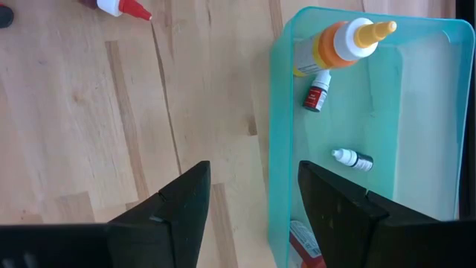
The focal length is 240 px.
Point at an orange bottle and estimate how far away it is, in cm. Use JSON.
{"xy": [332, 49], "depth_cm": 18.3}
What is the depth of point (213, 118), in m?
0.249
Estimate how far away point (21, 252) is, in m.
0.036
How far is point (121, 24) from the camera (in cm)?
22.2
